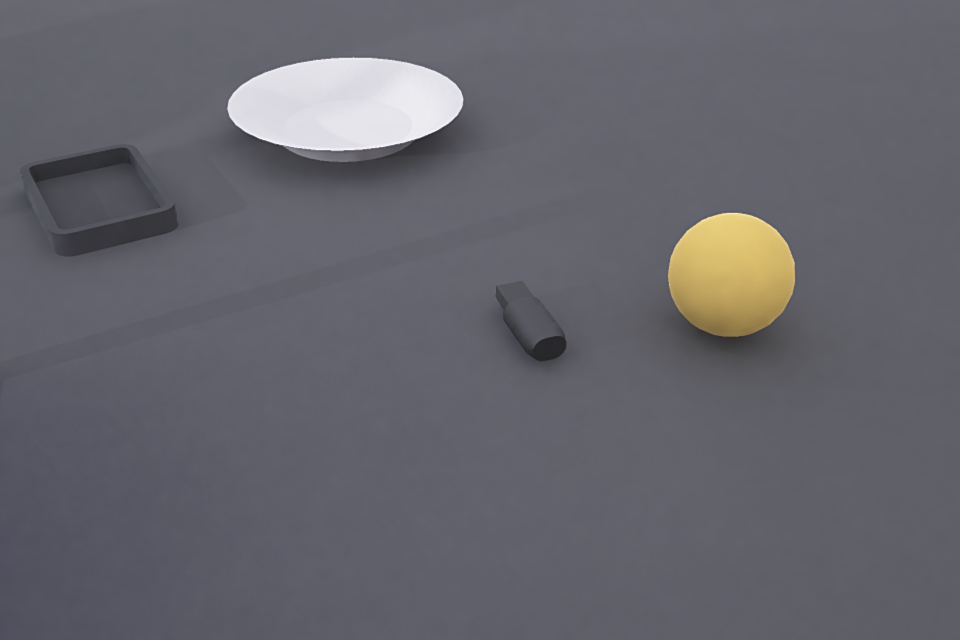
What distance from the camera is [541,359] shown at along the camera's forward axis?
452mm

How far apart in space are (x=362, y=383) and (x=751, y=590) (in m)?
0.18

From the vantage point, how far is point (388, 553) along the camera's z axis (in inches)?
14.30

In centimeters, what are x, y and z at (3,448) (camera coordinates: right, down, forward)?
(-18.4, 5.0, 40.5)

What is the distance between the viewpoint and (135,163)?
23.18 inches

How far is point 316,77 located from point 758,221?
0.34 m

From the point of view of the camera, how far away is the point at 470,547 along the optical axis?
0.37 metres

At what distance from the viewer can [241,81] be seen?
0.71 metres

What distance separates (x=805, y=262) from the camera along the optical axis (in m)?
0.53

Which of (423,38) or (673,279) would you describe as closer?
(673,279)

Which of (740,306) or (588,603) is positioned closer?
(588,603)

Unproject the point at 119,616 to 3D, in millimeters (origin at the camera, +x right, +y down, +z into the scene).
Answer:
(-117, 96, 340)

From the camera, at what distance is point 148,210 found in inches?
21.92

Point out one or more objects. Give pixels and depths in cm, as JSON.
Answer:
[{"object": "plate", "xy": [345, 107], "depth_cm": 66.9}, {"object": "tray", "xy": [98, 199], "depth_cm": 56.6}]

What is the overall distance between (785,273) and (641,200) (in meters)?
0.15

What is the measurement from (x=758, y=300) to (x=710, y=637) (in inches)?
6.20

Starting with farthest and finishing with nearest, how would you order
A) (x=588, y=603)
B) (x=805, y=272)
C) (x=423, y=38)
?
(x=423, y=38) → (x=805, y=272) → (x=588, y=603)

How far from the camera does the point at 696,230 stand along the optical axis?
1.490 feet
